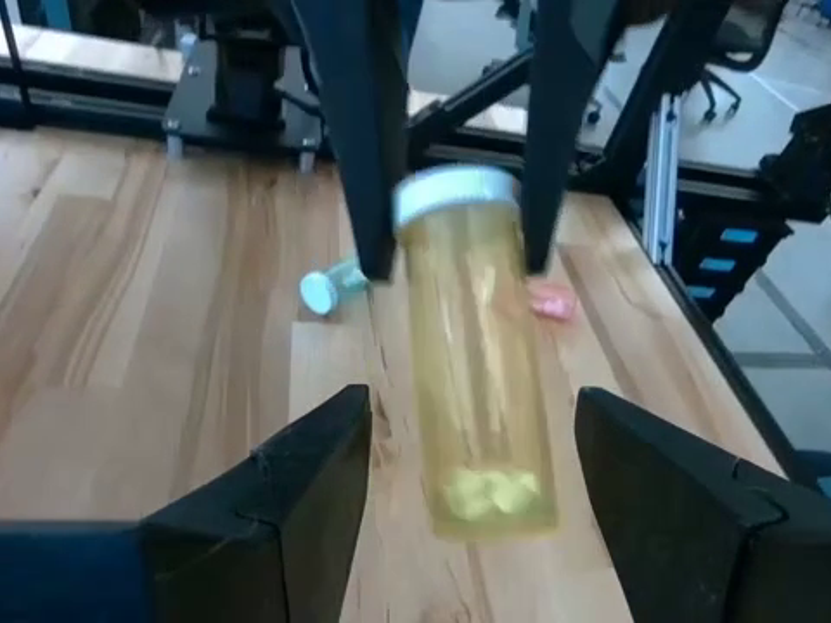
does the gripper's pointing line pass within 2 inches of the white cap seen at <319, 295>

Nope.

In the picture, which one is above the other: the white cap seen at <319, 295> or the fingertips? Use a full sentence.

In the picture, the white cap seen at <319, 295> is above the fingertips.

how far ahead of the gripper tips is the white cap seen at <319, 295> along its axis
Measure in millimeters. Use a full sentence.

Looking down the gripper's axis, the fingertips are behind the white cap seen at <319, 295> by 242 millimeters.

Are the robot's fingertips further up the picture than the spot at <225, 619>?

Yep.

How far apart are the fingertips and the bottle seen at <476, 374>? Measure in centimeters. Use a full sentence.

The separation between the fingertips and the bottle seen at <476, 374> measures 1.2 centimeters.

